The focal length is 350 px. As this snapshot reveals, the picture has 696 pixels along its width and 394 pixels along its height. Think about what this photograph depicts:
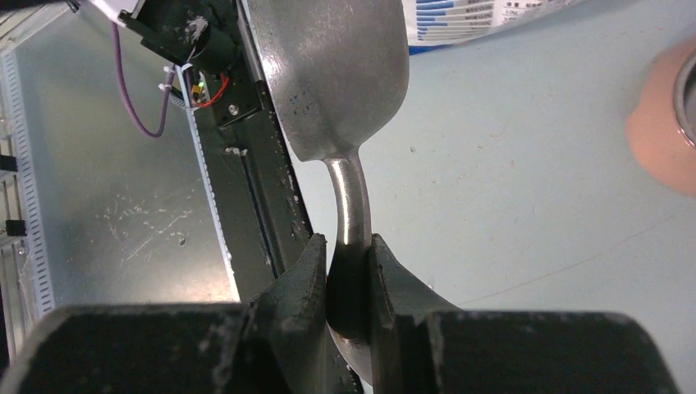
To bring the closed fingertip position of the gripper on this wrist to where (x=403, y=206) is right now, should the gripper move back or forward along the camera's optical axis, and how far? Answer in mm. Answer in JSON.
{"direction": "forward", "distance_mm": 262}

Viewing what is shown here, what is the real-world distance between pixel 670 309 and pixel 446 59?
0.334 m

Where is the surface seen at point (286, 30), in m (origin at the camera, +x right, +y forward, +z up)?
(-0.017, 0.091, 0.043)

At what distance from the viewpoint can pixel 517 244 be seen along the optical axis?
370 millimetres

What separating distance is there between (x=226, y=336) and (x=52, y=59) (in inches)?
33.31

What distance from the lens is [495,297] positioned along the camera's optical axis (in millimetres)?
372

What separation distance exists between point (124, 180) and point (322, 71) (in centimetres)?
57.3

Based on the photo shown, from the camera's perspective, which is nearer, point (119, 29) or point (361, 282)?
point (361, 282)

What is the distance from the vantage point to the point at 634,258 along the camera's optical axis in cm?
33.7

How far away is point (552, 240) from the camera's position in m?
0.360

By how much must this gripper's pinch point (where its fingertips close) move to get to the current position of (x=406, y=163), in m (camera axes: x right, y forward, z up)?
(0.066, 0.265, 0.057)

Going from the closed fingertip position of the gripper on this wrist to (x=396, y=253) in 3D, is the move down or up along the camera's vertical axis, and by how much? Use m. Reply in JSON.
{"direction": "down", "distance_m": 0.046}

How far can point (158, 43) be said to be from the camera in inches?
15.07

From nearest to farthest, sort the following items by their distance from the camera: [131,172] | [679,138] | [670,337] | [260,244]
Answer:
[679,138] → [670,337] → [260,244] → [131,172]

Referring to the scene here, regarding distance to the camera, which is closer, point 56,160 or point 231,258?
point 231,258

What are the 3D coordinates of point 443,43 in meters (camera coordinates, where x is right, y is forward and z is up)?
(0.099, 0.377, 0.165)

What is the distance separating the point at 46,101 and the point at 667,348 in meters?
0.949

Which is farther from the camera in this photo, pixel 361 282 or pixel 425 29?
pixel 425 29

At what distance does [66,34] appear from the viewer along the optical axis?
2.067ft

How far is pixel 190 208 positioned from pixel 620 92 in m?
0.537

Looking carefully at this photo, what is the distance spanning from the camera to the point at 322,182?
445mm

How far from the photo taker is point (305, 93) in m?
0.096

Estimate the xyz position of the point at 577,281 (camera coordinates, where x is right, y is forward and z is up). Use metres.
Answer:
(0.226, 0.350, -0.084)

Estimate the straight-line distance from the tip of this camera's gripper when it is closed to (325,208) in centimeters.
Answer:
29.3

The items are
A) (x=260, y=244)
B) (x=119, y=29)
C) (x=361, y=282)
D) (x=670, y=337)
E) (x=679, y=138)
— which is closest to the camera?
(x=361, y=282)

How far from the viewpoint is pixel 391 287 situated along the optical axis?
0.088 m

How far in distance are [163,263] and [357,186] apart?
1.587 ft
